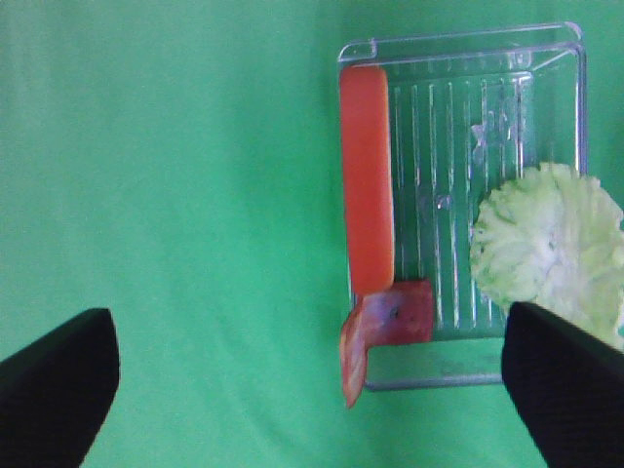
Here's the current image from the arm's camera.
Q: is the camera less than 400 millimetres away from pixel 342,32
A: Yes.
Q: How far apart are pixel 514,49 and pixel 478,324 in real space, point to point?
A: Roughly 180 millimetres.
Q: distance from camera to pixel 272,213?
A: Somewhere near 320 millimetres.
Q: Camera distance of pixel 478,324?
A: Estimated at 326 millimetres.
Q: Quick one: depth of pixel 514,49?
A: Looks like 304 millimetres.
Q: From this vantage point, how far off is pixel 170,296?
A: Looks like 328 millimetres.
